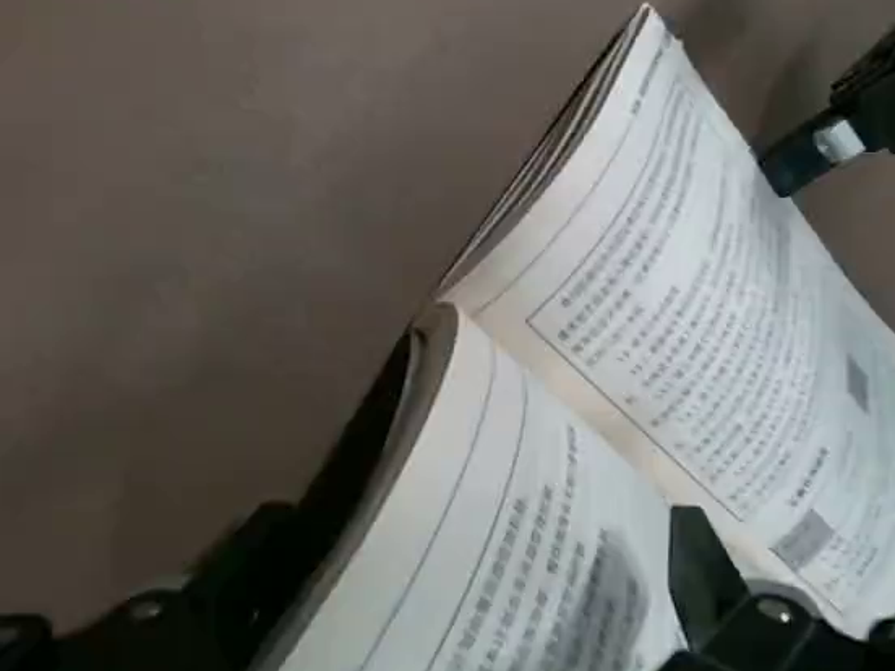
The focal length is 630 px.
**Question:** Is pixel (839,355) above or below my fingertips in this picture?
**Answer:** above

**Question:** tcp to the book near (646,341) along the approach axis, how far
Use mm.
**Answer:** approx. 46mm

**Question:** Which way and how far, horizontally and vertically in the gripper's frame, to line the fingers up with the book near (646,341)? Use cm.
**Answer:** 4.6cm right; 3.5cm up

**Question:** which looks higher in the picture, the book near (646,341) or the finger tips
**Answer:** the book near (646,341)

